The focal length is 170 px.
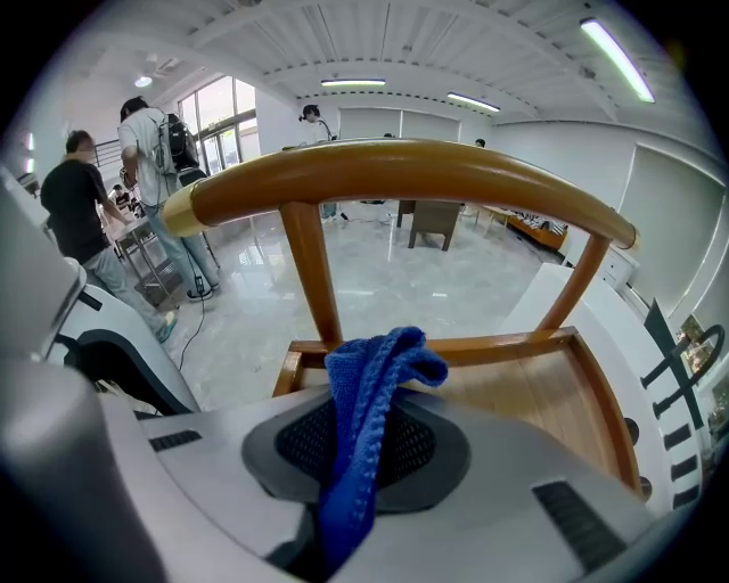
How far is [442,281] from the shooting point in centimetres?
135.9

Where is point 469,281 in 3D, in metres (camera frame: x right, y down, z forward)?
(0.967, -0.174, 1.371)

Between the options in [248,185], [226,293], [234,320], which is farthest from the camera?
[226,293]

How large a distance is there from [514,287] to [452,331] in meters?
1.03

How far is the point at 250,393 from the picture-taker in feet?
2.25

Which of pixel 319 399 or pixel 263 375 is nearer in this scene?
pixel 319 399

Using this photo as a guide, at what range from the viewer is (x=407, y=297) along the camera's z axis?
1.21 metres

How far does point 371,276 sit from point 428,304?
1.671ft

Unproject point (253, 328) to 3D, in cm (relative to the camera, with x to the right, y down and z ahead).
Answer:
(-67.2, 17.0, 98.4)

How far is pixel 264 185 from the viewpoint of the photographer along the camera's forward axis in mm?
62

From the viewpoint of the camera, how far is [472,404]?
0.10 meters

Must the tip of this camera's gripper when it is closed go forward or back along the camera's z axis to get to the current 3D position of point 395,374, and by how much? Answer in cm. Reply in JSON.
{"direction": "back", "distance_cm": 3.1}

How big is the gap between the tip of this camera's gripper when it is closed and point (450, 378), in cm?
7.8

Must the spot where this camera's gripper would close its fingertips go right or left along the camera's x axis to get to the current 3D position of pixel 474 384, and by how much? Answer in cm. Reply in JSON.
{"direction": "right", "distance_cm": 9.5}

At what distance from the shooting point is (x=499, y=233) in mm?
2519

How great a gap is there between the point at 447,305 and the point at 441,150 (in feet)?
4.06

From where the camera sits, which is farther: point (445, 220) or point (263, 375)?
point (445, 220)

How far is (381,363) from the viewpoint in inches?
3.04

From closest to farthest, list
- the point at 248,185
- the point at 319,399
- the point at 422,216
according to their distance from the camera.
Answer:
the point at 248,185 → the point at 319,399 → the point at 422,216

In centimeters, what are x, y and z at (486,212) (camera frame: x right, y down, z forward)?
(197.0, -138.7, 215.8)

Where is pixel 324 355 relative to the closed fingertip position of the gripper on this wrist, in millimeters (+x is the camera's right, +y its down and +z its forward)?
(-21, -11, 23)

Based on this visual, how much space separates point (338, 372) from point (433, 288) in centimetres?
134.1

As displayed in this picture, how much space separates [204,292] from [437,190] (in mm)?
1840

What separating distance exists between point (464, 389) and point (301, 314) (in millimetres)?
1069

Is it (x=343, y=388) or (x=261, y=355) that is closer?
(x=343, y=388)

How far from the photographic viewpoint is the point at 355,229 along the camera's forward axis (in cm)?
223.5

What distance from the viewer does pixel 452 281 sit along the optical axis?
1.36 meters
